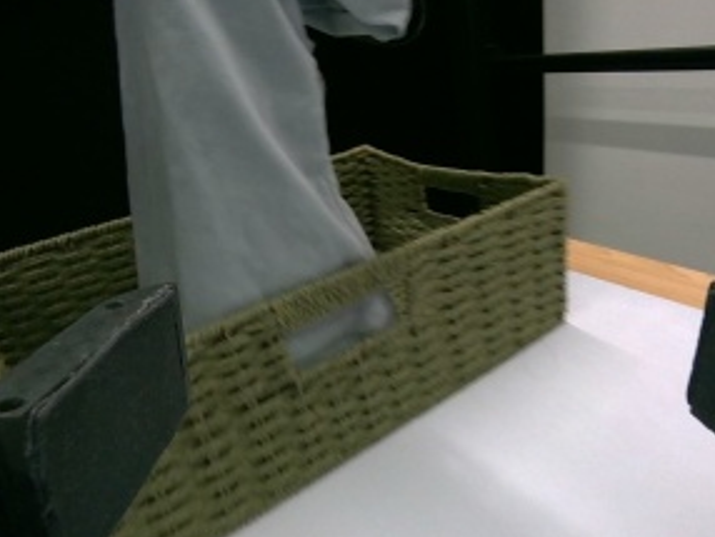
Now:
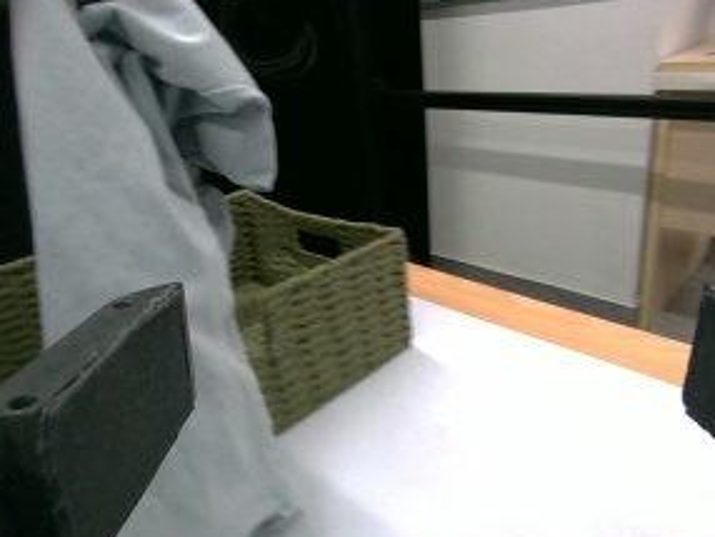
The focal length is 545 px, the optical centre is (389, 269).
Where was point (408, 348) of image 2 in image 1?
[561, 324]
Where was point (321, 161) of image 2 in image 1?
[428, 135]
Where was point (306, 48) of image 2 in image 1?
[416, 15]
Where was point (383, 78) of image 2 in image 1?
[499, 43]
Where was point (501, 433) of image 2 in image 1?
[706, 435]
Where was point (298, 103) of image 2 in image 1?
[407, 74]
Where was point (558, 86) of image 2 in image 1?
[703, 42]
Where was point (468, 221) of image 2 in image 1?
[586, 199]
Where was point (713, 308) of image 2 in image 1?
on the gripper
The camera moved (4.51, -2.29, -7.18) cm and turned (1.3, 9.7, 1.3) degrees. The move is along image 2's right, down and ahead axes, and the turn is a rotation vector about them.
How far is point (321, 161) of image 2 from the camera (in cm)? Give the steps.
Same point in image 1: (428, 135)
Lens distortion: small
With the camera's turn undone = (428, 135) rotated by (-1.3, -9.7, -1.3) degrees = (333, 148)
Shift in y = 148 - 161 = -13 px
Pixels from centre = 148 - 269 = -121 px
Depth = (focal length × move down - pixels from centre × move ahead) / shift = (545 × (-2.29) - (-121) × (-7.18)) / (-13) = (-1248.05 - 868.78) / (-13) = -2116.83 / (-13) = 162.8 cm
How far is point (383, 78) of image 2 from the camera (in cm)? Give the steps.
Same point in image 1: (499, 43)
Lens distortion: small
With the camera's turn undone = (499, 43) rotated by (-1.3, -9.7, -1.3) degrees = (400, 60)
Shift in y = 60 - 78 = -18 px
Pixels from centre = 60 - 269 = -209 px
Depth = (focal length × move down - pixels from centre × move ahead) / shift = (545 × (-2.29) - (-209) × (-7.18)) / (-18) = (-1248.05 - 1500.62) / (-18) = -2748.67 / (-18) = 152.7 cm
